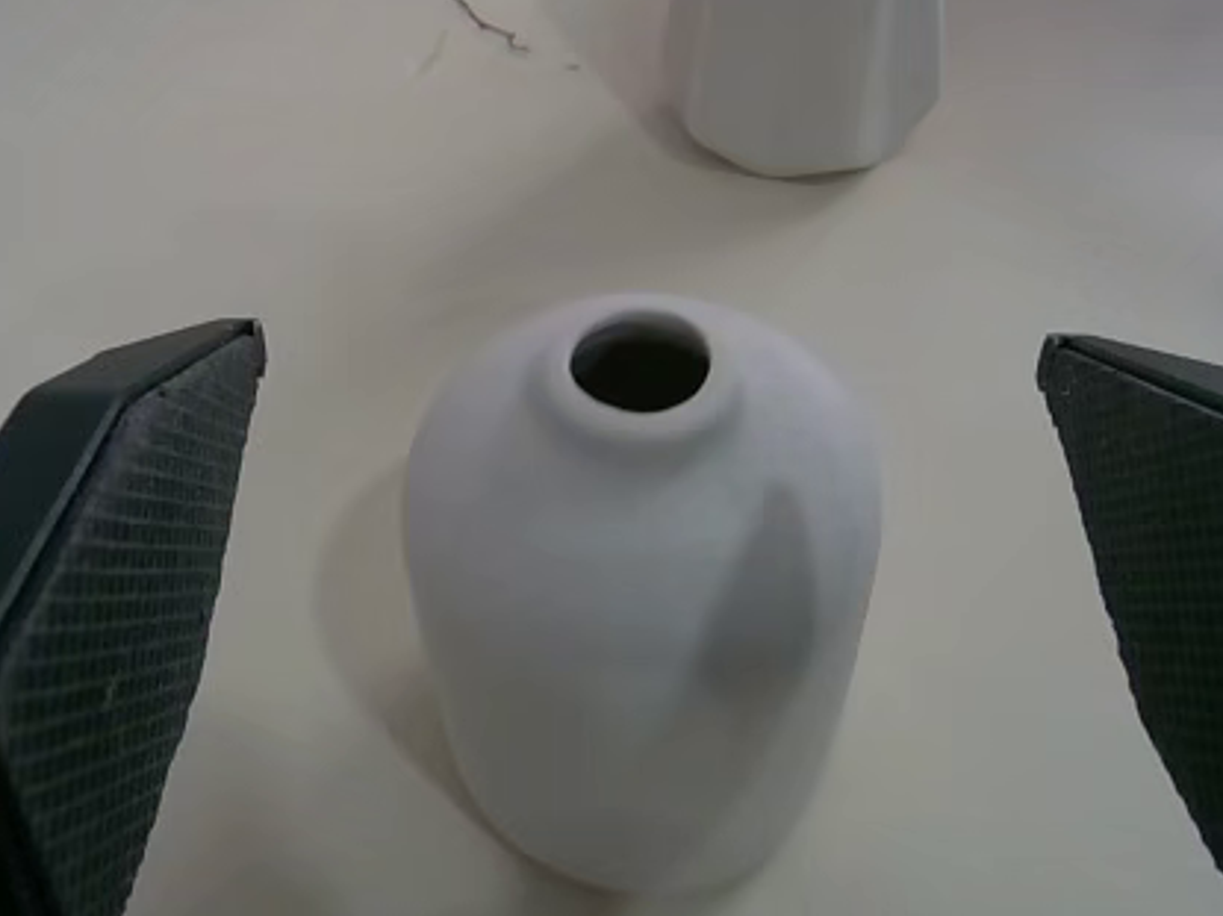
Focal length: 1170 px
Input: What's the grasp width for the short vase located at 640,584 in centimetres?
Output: 6.0 cm.
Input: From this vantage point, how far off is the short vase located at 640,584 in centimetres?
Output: 13.4 cm.
